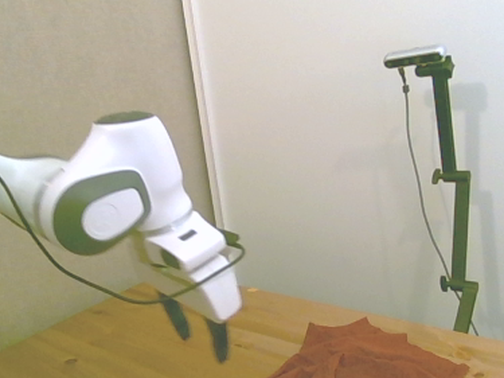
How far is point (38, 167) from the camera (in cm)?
59.1
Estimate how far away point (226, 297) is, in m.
0.623
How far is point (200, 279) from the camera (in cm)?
60.2
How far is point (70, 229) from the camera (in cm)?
53.2
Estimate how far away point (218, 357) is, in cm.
70.5
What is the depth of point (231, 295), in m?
0.628
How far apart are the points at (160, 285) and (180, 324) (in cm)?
8.7
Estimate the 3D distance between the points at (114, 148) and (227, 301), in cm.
22.0
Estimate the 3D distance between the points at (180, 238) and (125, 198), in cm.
9.1
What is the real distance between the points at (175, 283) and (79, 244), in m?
0.161
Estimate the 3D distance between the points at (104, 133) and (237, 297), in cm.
24.5
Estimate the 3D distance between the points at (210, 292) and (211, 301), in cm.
1.2
